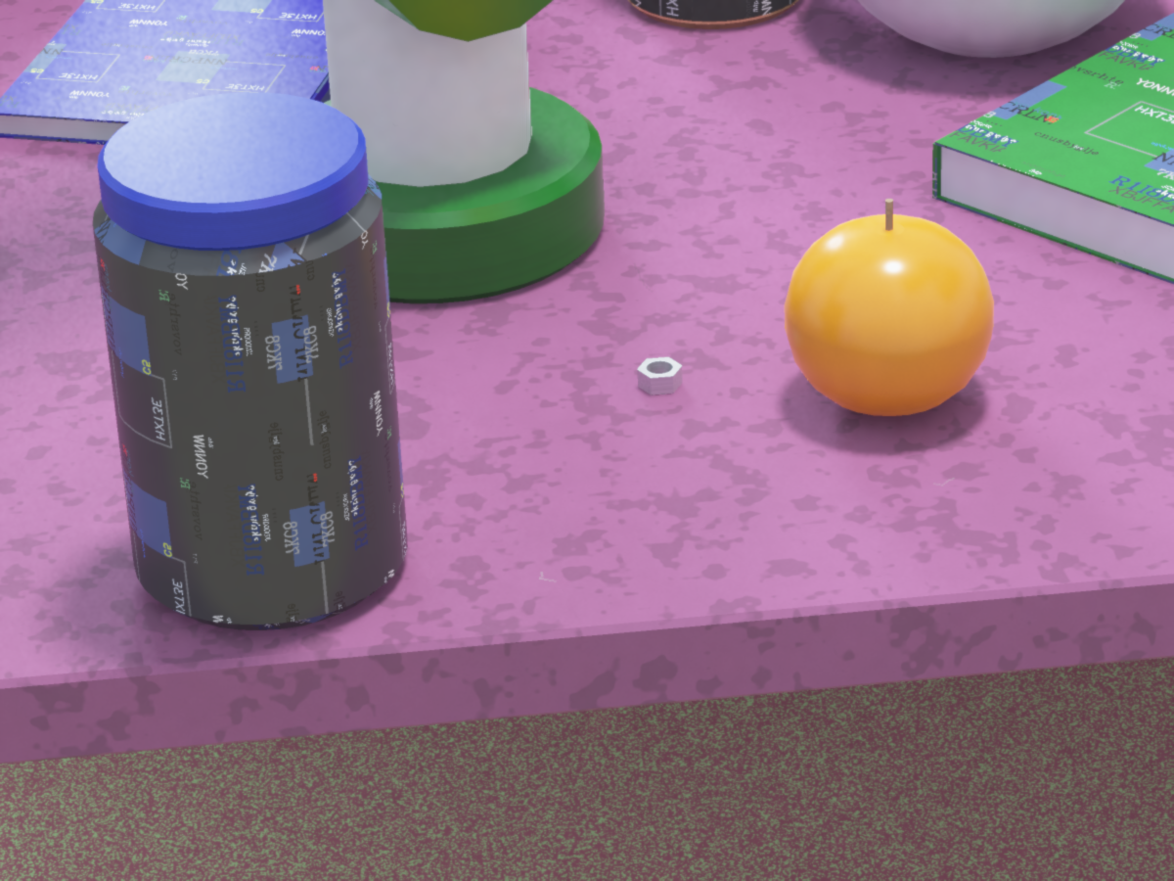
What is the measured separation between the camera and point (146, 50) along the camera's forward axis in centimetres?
143.0

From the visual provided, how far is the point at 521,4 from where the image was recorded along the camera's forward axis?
1.225 metres

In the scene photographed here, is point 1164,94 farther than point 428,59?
Yes

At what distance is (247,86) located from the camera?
1.397 metres

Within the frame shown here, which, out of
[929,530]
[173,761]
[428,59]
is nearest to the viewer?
[929,530]

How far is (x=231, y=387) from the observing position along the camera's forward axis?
103.7cm

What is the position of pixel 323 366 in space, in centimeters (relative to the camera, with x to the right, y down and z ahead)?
(-7.5, -2.1, 104.2)

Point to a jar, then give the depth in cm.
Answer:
(251, 358), 103.3 cm

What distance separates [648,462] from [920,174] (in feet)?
0.735

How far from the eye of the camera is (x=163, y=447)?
41.56 inches

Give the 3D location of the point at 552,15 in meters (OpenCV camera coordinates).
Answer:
(-0.014, -0.171, 1.470)

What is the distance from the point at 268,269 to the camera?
40.17 inches

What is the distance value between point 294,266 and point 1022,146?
14.42 inches

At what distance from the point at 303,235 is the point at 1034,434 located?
270 millimetres

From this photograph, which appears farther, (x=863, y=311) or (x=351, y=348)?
(x=863, y=311)

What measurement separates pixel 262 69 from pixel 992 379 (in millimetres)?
356

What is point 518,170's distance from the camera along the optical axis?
1.268 metres

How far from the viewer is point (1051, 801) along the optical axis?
2316mm
